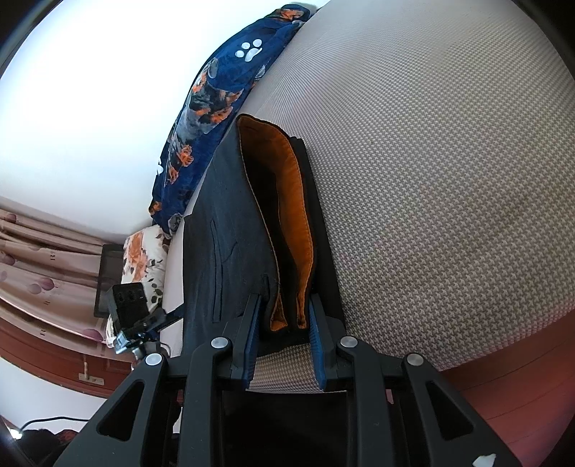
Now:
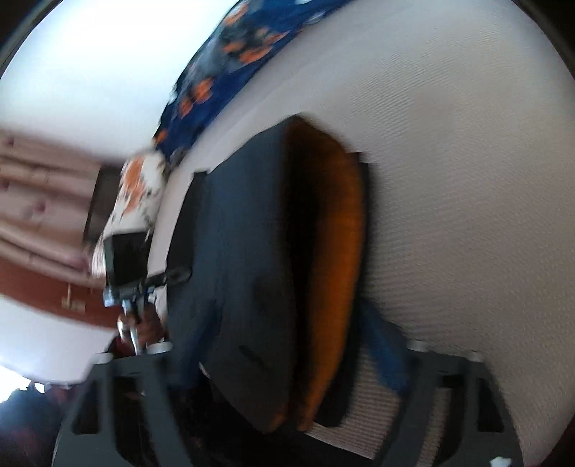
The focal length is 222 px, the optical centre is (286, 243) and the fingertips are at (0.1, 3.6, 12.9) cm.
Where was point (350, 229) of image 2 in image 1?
[295, 184]
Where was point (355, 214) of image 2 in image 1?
[296, 172]
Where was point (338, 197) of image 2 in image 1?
[283, 165]
